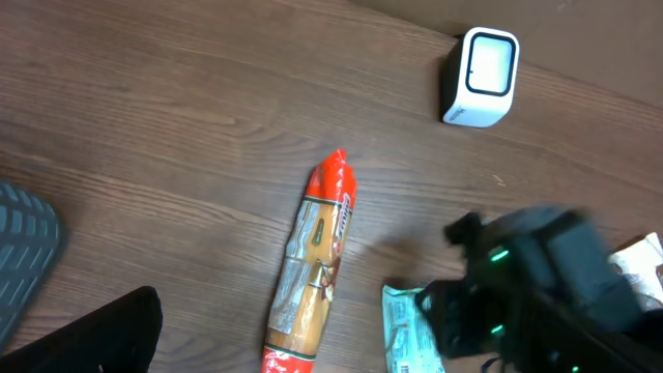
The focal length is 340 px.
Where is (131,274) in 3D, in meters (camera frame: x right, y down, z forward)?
(-0.245, 0.105, 0.404)

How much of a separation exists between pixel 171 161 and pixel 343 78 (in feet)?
0.90

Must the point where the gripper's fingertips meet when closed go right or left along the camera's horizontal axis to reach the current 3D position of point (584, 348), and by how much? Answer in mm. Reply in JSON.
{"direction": "right", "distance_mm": 50}

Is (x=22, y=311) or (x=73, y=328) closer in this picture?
(x=73, y=328)

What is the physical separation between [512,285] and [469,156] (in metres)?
0.32

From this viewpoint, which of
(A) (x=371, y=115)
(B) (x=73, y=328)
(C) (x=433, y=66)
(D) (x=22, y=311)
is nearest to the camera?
(B) (x=73, y=328)

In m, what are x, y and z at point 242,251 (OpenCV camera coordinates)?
(-0.116, 0.082, 0.433)

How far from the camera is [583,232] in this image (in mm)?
209

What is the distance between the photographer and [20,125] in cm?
41.7

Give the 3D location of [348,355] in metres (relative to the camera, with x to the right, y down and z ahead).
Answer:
(0.020, 0.216, 0.430)

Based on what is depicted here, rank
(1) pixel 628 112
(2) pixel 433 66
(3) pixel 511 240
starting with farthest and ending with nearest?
(1) pixel 628 112, (2) pixel 433 66, (3) pixel 511 240

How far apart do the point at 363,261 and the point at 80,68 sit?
1.509 feet

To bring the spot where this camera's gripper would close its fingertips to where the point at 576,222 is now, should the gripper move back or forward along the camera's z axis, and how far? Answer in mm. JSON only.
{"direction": "forward", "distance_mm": 114}

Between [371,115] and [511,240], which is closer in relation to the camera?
[511,240]

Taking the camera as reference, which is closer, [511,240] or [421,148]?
[511,240]

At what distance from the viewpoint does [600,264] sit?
0.680 ft

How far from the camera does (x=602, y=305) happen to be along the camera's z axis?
20.2 centimetres

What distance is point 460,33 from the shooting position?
0.56m

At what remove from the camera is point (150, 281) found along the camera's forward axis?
40.6 centimetres

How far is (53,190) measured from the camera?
0.41 m

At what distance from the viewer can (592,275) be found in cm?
20.4

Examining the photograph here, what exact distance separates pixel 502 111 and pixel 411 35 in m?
0.20

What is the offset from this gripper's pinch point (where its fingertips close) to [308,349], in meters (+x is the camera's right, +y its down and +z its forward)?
(-0.027, 0.147, 0.279)

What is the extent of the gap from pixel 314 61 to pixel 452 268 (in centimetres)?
36.9

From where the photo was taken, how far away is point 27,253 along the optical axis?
0.32 metres

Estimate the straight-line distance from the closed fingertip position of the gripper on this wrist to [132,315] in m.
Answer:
0.05

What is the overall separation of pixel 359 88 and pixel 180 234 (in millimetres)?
329
